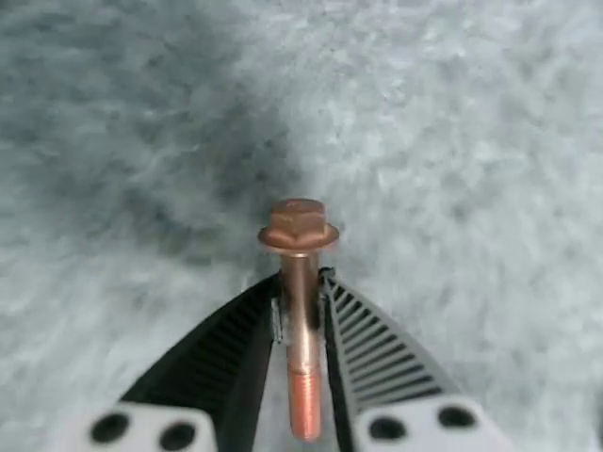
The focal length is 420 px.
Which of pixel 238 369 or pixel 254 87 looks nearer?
pixel 238 369

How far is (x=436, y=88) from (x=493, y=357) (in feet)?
0.332

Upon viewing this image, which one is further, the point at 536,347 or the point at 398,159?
the point at 536,347

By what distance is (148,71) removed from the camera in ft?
0.373

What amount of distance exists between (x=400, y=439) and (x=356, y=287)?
0.073m

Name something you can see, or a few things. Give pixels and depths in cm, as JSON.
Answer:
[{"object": "copper bolt", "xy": [301, 311], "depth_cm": 12.0}]

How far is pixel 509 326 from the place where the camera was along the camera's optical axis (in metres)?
0.159

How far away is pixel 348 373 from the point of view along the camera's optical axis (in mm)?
88

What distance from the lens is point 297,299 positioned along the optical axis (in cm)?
11.9

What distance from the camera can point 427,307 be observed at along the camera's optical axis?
0.492 feet

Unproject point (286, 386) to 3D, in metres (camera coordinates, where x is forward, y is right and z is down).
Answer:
(0.144, -0.005, 0.055)

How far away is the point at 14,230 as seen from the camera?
0.115m

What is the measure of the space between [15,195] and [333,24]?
9.9cm

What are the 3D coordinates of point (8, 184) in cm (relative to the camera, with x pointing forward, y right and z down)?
(11.3, -7.8, -1.1)

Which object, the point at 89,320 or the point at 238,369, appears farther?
the point at 89,320

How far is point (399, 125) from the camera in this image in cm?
13.3

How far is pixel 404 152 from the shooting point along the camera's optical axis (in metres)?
0.135

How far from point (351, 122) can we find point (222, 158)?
40mm
